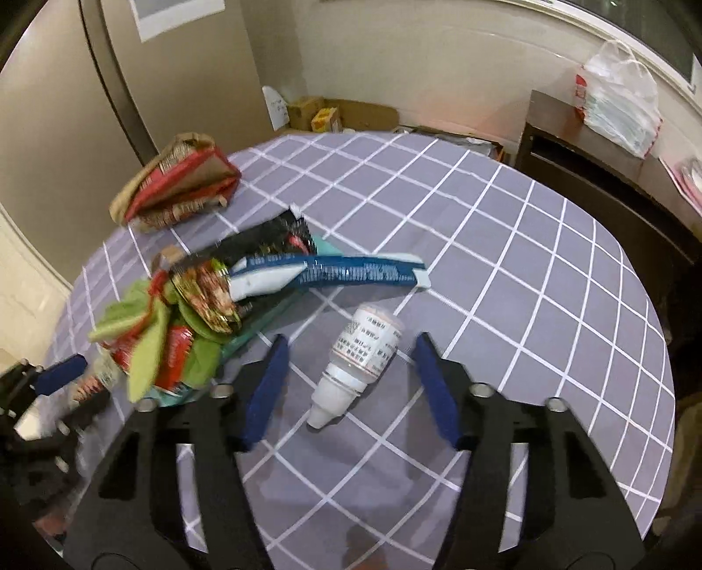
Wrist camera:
Input: What's the white bottle's width?
Output: around 2.0 centimeters
